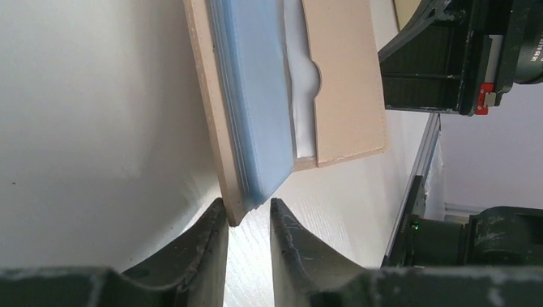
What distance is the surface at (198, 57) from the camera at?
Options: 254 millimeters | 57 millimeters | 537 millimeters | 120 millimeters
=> 120 millimeters
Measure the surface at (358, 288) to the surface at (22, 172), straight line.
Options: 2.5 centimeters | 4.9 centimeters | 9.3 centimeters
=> 9.3 centimeters
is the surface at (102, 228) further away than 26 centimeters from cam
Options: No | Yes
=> No
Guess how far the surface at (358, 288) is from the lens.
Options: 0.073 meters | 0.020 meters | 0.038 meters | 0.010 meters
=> 0.038 meters
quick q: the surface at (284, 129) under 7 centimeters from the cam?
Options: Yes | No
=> No
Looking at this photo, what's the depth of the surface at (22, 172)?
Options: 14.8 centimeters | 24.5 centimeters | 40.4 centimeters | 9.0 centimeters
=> 9.0 centimeters
